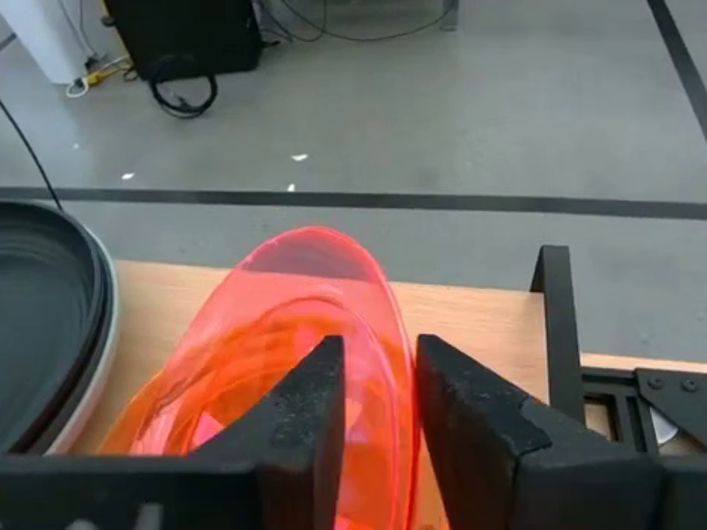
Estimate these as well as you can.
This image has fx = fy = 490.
(1) In this picture, how far from the camera is the spot at (226, 87)?
Solution: 2.36 m
(2) Tell me which of the spot at (689, 410) and the spot at (12, 301) sits nearer to the lens.
Solution: the spot at (12, 301)
(3) Of the spot at (39, 45) and the spot at (93, 160), which lies nearer to the camera?
Solution: the spot at (93, 160)
(4) Is the spot at (183, 68) more than 1.3 m from where the picture was taken? Yes or no?
Solution: yes
